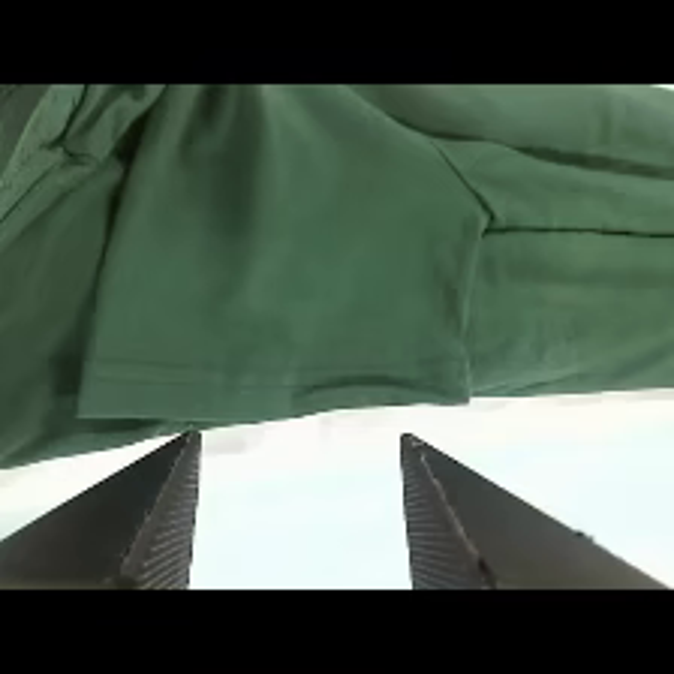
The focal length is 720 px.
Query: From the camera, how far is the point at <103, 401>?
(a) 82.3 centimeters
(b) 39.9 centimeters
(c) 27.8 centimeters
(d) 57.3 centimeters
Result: (c)
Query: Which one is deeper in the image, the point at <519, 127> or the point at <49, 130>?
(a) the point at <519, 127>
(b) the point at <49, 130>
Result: (a)
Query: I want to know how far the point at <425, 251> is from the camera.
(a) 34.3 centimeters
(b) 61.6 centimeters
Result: (a)
